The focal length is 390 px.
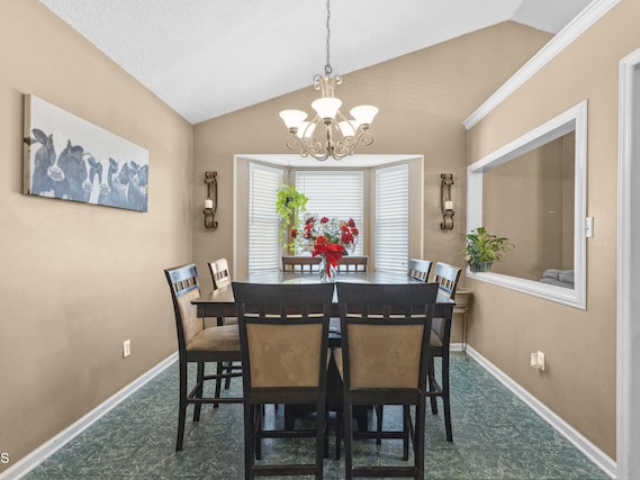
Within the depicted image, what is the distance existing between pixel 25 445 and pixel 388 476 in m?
1.88

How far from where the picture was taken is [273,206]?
493 centimetres

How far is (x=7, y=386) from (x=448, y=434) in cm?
238

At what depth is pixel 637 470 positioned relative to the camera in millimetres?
1884

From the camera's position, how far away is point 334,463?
6.93 ft

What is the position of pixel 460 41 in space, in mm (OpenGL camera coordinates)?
(1565, 2212, -4290)

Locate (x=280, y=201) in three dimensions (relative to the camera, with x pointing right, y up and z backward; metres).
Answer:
(-0.47, 0.46, -4.70)

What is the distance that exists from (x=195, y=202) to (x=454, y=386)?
10.7 feet

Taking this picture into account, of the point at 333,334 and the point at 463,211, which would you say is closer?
the point at 333,334

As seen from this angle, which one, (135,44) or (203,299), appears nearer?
(203,299)

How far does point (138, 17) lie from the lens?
97.9 inches

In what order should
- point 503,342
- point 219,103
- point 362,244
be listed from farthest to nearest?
point 362,244 → point 219,103 → point 503,342

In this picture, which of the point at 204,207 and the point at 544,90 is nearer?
the point at 544,90

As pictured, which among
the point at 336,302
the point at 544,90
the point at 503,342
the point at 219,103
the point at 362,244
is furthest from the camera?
the point at 362,244

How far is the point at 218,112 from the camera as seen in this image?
14.3ft

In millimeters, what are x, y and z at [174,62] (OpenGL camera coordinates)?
(-1138, 1397, -3105)

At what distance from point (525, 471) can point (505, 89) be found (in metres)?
2.83

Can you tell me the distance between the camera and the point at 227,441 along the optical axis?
2382 millimetres

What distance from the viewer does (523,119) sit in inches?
118

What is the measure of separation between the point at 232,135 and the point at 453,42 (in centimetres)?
269

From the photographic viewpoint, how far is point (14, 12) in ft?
6.57

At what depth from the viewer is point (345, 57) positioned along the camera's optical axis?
4.01 meters

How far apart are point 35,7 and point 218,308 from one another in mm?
1898
